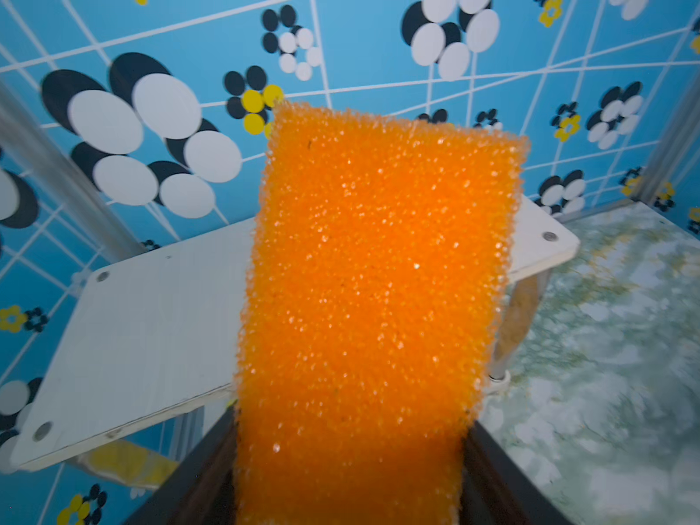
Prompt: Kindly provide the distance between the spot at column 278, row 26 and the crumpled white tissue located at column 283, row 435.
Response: I can't answer that: there isn't a crumpled white tissue in the photo.

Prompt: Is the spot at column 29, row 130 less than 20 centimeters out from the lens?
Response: No.

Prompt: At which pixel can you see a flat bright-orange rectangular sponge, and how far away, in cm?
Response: column 375, row 295, 7.3 centimeters

